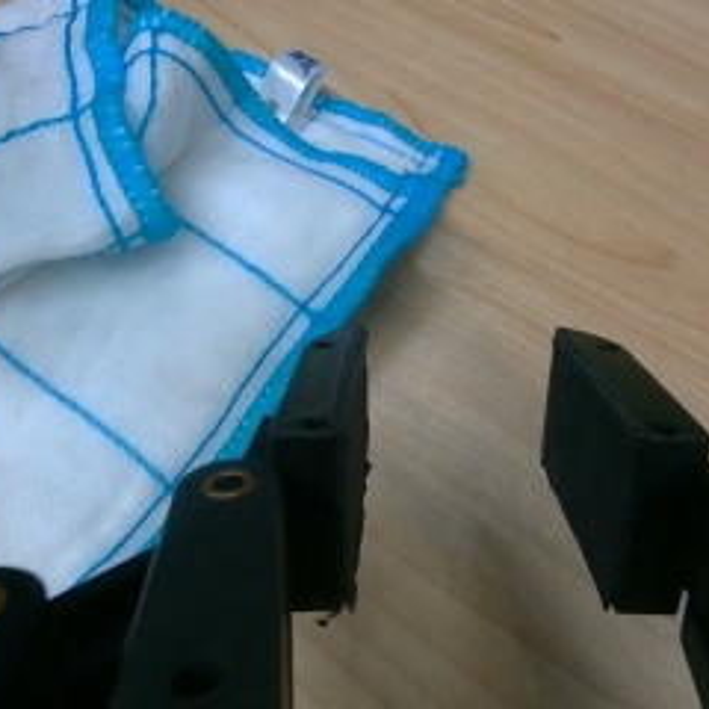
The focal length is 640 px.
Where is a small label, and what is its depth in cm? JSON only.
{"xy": [293, 72], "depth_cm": 18.4}
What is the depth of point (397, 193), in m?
0.163
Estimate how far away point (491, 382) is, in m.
0.153
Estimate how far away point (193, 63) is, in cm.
15.2
